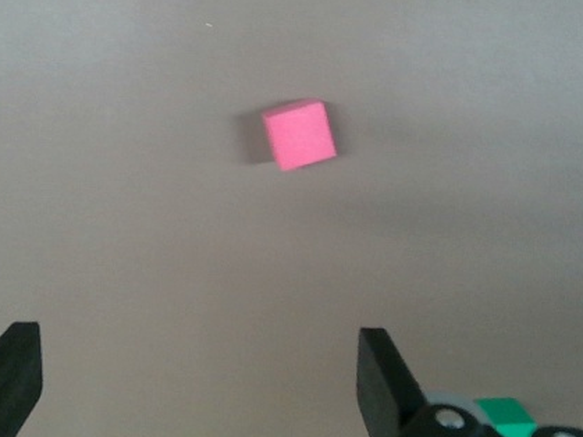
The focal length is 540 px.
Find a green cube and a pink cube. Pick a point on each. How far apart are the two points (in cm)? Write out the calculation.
Green cube: at (505, 412), depth: about 66.1 cm
Pink cube: at (299, 132), depth: about 56.2 cm
Offset across the image: about 43.4 cm
Depth offset = 66.1 - 56.2 = 9.9 cm
Total distance = sqrt(offset across the image^2 + depth offset^2) = sqrt(43.4^2 + 9.9^2) = 44.5 cm
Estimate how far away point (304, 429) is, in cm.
68.6
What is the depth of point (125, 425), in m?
0.678
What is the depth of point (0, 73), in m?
0.600
